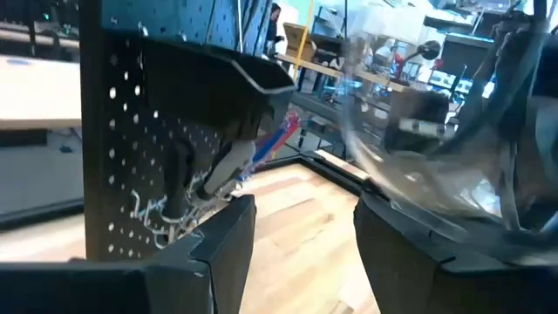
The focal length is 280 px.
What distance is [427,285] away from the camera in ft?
0.205

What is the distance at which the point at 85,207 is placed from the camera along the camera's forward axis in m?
0.250

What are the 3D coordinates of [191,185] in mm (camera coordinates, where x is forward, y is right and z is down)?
(297, -95, 27)

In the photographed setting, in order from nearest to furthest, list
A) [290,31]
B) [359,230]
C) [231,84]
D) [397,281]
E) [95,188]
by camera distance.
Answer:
[397,281], [359,230], [231,84], [95,188], [290,31]

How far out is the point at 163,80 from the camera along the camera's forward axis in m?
0.218

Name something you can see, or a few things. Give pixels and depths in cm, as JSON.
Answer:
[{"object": "small black bin", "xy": [218, 83], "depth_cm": 19.7}]

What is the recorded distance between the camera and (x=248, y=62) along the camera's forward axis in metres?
0.285

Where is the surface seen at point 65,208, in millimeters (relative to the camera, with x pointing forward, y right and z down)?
(416, -321, 74)

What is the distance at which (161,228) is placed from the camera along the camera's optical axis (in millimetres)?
312

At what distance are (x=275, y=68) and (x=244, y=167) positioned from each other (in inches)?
4.01

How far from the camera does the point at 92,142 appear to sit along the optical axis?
0.226 meters

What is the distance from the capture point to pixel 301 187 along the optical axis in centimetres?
70.6

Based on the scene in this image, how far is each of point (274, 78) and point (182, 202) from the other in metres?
0.160

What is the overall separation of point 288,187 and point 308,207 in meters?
0.082

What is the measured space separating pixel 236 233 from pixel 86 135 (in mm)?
210

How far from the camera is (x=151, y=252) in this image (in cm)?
31.1

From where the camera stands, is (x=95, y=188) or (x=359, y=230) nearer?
(x=359, y=230)

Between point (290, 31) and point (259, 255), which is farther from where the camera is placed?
point (290, 31)
